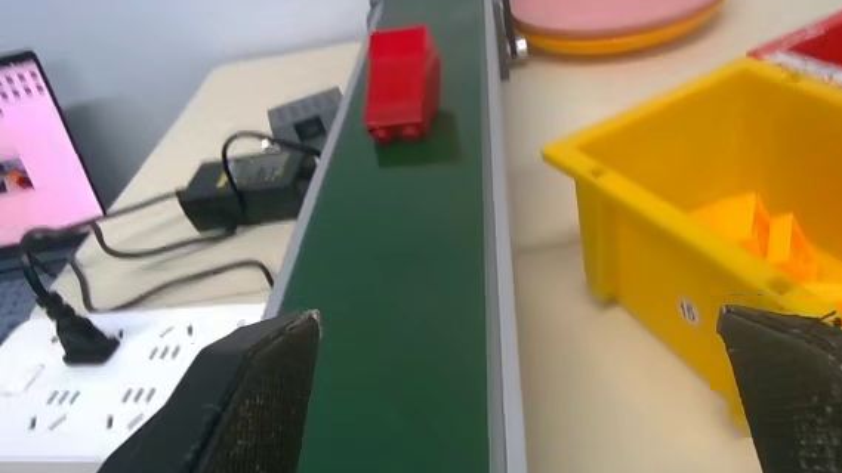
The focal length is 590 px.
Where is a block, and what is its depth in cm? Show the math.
Position in the image: (398, 82)
Endpoints: (402, 28), (402, 138)
Size in the image = 138 - 28 = 110 px
Physical size ≈ 6.0 cm
Distance = focal length * physical size / size in the image = 590 * 6.0 / 110 = 32.2 cm
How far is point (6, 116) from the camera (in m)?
0.731
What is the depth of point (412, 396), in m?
0.182
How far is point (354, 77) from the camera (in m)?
0.407
